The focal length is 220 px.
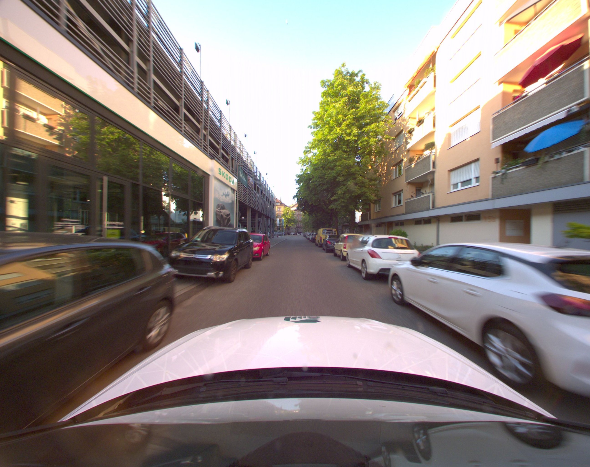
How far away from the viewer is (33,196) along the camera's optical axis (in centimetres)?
1672

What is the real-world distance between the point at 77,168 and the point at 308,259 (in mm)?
9588

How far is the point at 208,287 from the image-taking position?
20.1 feet

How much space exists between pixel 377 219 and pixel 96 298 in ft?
82.5

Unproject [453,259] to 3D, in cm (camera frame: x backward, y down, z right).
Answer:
(-336, 40, 235)

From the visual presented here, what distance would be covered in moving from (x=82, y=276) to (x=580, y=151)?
1256 centimetres

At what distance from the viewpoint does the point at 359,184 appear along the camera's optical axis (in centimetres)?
1735

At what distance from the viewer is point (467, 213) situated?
493 inches

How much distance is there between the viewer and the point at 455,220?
44.4 feet

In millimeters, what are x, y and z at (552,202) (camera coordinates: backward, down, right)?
(-8354, -1100, 9591)

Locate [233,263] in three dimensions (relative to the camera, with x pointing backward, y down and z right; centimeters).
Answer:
(-676, 93, -201)

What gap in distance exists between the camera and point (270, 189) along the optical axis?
42302 millimetres

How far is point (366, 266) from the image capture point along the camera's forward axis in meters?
7.04

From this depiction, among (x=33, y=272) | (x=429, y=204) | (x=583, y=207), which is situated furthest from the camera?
(x=429, y=204)

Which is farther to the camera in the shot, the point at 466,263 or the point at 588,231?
the point at 588,231

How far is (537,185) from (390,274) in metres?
8.09

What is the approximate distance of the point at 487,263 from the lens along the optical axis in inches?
109

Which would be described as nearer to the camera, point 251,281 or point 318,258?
point 251,281

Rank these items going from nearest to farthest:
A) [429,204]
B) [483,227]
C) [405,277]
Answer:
[405,277] → [483,227] → [429,204]

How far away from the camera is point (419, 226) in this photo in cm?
1747

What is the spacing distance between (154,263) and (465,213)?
49.6ft

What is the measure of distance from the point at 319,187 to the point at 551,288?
21.0 metres
